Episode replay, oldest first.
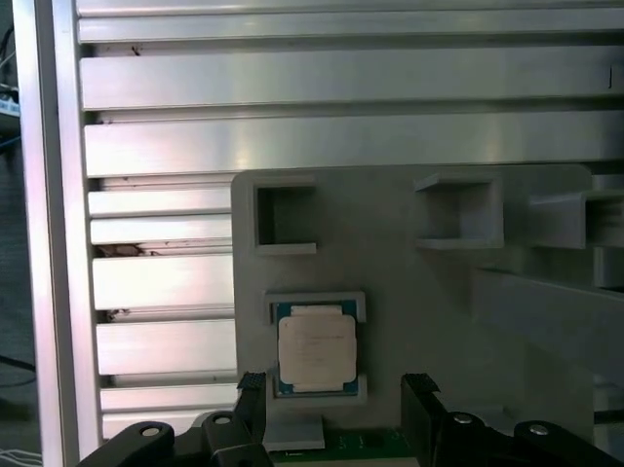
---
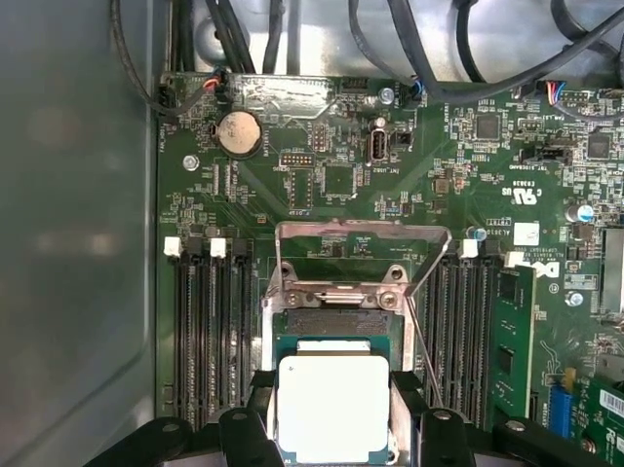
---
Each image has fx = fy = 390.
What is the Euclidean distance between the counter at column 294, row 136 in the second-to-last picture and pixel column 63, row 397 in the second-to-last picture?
21.1 centimeters
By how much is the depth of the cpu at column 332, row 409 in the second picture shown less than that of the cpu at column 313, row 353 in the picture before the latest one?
7.0 centimeters
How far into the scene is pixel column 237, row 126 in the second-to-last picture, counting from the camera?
22.9 centimeters
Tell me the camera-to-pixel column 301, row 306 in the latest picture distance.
18.9 centimeters
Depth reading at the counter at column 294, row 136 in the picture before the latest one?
23.0 centimeters
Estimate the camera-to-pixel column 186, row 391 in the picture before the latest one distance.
23.4 centimeters
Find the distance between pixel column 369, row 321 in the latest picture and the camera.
19.1 centimeters
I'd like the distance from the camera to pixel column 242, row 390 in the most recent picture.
19.2 centimeters
